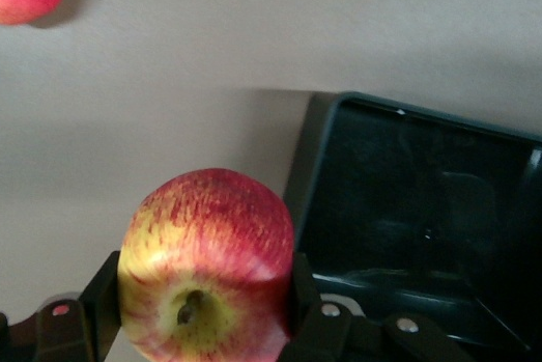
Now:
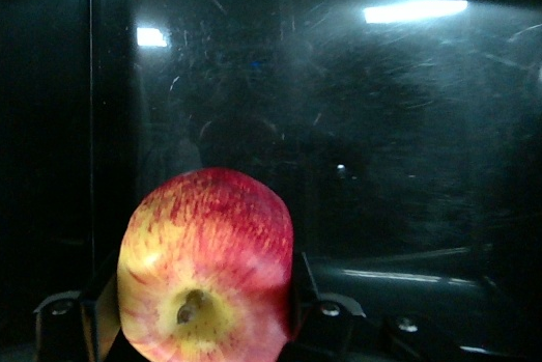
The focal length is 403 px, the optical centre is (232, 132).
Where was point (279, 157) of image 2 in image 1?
[397, 220]
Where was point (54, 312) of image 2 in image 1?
on the gripper
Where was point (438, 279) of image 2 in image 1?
[471, 300]
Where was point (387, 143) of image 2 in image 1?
[459, 220]
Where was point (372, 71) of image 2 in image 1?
[460, 179]
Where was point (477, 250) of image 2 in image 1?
[495, 285]
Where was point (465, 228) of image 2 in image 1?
[491, 272]
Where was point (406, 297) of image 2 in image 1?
[451, 309]
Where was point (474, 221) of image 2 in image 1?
[496, 268]
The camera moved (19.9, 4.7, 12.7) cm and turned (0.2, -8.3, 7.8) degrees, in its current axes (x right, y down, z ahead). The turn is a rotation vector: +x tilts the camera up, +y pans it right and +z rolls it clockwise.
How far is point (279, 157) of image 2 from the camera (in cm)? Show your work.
In image 1: (397, 220)
Lens distortion: small
Without the rotation = (397, 220) rotated by (-0.2, 8.3, -7.8) degrees = (482, 199)
Shift in x = 482 − 279 = 203 px
Pixels from centre = 482 − 232 = 250 px
Depth = (focal length × move right − pixels from centre × move ahead) / shift = (403 × 19.9 − 250 × 12.7) / 203 = (8019.7 − 3175) / 203 = 4844.7 / 203 = 23.9 cm
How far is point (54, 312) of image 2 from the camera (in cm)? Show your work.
In image 1: it moves with the camera, so can't triangulate
Depth ≈ 11.1 cm
